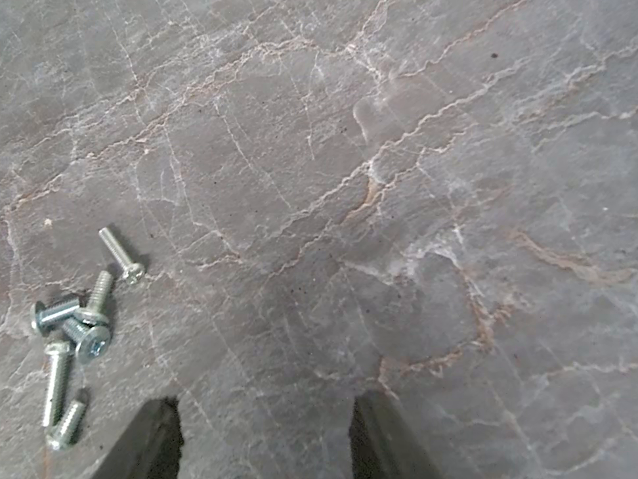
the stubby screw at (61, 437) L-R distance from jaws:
6.4 cm left
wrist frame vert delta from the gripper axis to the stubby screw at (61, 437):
4.0 cm down
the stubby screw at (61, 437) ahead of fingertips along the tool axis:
2.6 cm
